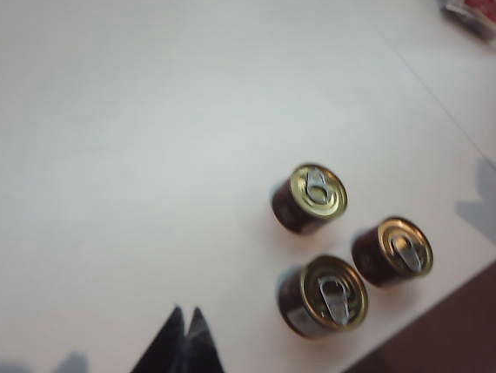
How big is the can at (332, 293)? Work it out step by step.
True size ≈ 6.3 cm
Edges: (286, 323), (359, 277)
Apparent size = √((359 - 286)² + (323 - 277)²) = 86 px
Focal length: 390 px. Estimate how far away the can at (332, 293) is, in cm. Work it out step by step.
Depth = focal length · true size / apparent size = 390 · 6.3 / 86 = 28.6 cm
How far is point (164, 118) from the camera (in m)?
0.359
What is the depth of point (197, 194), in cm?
32.7
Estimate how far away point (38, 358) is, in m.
0.229
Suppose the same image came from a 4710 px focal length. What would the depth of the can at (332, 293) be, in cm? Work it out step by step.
Depth = focal length · true size / apparent size = 4710 · 6.3 / 86 = 345.0 cm
